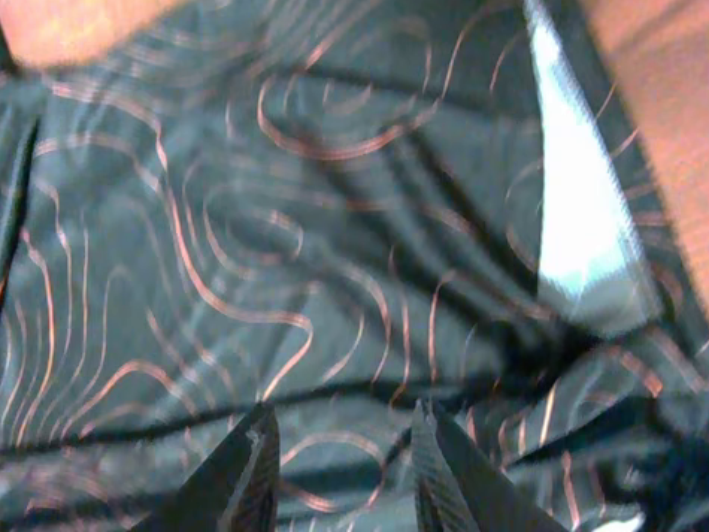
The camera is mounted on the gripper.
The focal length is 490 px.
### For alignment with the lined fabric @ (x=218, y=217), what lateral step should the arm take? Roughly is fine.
Left by 6 centimetres

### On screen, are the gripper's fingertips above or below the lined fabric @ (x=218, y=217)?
Below

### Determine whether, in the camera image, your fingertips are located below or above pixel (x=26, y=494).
Above

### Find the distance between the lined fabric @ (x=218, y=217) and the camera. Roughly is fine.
25 centimetres

